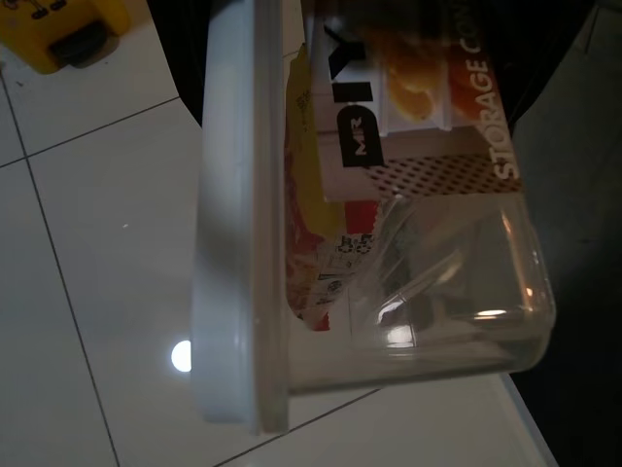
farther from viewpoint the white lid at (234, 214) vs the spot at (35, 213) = the spot at (35, 213)
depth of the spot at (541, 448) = 51 cm
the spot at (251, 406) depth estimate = 6 cm
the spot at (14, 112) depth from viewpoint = 68 cm
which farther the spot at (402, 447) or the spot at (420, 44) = the spot at (402, 447)
